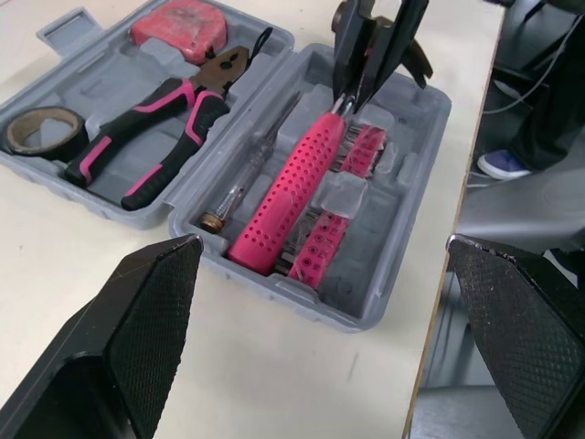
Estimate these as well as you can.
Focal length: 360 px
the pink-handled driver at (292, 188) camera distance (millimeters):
209
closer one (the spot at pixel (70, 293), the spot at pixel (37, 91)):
spot at pixel (70, 293)
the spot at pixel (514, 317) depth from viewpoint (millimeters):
73
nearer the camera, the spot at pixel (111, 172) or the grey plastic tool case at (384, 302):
grey plastic tool case at (384, 302)
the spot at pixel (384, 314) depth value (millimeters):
197
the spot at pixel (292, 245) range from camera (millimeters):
201
